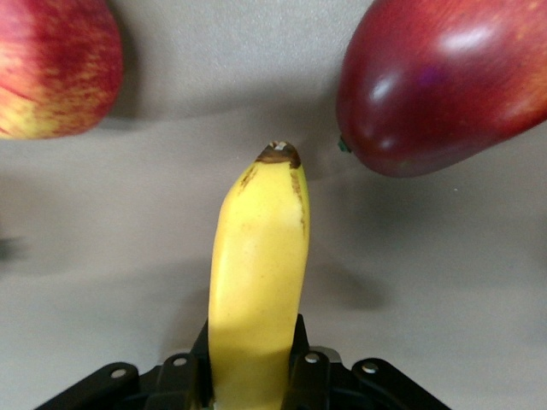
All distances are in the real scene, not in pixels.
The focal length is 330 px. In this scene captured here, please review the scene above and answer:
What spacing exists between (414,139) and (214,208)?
0.109m

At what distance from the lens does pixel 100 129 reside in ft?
0.536

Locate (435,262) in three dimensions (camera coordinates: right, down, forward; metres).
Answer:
(0.087, 0.029, 0.179)

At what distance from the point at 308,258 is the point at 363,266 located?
0.102ft

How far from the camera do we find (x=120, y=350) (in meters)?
0.236

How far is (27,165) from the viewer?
17.6 centimetres

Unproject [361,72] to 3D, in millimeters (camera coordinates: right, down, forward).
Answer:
(27, -43, 103)

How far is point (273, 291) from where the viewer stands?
0.114 m

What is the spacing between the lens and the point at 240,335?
0.380 feet

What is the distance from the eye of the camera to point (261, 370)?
11.9 cm

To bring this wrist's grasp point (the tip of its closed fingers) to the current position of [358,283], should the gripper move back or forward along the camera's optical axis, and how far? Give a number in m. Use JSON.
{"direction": "forward", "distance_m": 0.026}

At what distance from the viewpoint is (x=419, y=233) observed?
0.566ft

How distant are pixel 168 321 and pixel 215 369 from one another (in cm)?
10.9

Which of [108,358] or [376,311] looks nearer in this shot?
[376,311]

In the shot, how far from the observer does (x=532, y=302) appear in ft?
0.606

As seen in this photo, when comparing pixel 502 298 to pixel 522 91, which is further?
pixel 502 298

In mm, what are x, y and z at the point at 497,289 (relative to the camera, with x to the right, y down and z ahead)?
(123, 45, 183)

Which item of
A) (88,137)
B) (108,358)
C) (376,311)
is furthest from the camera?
(108,358)

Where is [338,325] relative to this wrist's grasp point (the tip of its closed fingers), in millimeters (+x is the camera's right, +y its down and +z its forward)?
(49, 11, 41)

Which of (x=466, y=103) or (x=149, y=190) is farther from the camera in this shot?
(x=149, y=190)

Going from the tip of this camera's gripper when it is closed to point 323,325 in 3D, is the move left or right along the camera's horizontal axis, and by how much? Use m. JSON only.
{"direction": "right", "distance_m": 0.040}

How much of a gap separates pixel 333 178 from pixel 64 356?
0.784ft

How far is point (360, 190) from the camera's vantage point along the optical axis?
0.165 m

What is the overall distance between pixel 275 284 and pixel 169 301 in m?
0.122

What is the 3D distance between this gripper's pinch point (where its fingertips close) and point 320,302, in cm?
5.1

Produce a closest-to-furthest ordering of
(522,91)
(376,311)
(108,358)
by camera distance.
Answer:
(522,91), (376,311), (108,358)

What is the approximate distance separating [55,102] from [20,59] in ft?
0.047
